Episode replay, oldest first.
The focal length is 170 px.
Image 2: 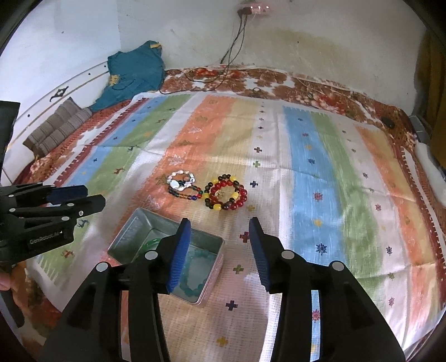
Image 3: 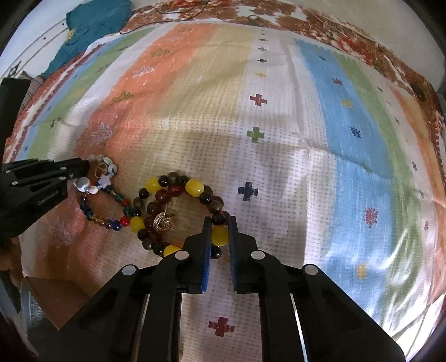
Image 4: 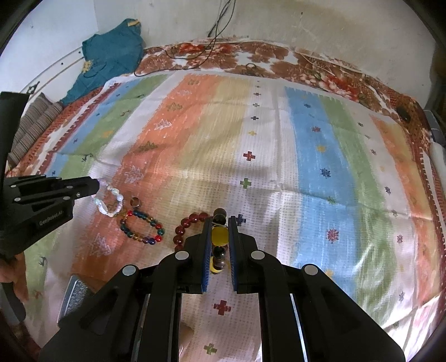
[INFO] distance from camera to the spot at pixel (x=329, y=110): 39cm.
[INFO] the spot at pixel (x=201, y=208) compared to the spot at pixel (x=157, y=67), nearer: The spot at pixel (x=201, y=208).
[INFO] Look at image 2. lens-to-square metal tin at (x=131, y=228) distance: 22cm.
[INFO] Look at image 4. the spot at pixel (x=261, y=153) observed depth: 28cm.
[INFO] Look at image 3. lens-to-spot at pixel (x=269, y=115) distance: 17cm.
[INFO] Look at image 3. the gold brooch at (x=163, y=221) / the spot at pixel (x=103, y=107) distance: 20cm.
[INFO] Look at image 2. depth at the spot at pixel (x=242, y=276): 22cm.
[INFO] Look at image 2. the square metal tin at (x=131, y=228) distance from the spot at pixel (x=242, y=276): 18cm.
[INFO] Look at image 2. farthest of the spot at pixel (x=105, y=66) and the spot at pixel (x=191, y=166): The spot at pixel (x=105, y=66).
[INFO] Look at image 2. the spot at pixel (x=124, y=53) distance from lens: 79cm.
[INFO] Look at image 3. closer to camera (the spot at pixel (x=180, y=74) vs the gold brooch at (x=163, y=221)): The gold brooch at (x=163, y=221).
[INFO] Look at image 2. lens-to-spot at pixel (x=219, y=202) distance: 31cm.
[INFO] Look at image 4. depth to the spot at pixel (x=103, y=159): 28cm.
